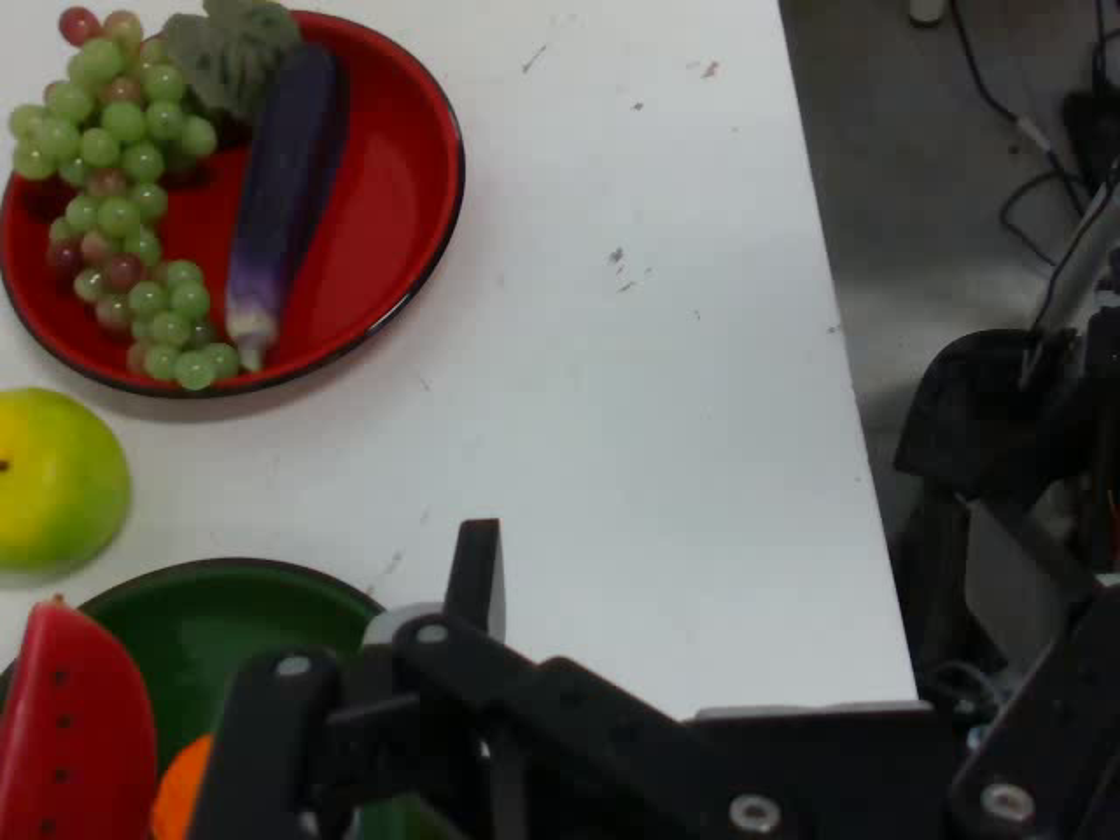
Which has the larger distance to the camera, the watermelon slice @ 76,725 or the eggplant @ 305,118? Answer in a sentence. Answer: Of the pair the watermelon slice @ 76,725 and the eggplant @ 305,118, the one farther out is the eggplant.
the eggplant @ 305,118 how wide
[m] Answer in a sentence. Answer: A gripper closing on the eggplant @ 305,118 needs an opening of about 0.042 m.
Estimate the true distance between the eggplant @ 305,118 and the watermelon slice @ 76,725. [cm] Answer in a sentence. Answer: Measured in 3D, the distance from the eggplant @ 305,118 to the watermelon slice @ 76,725 is 31.8 cm.
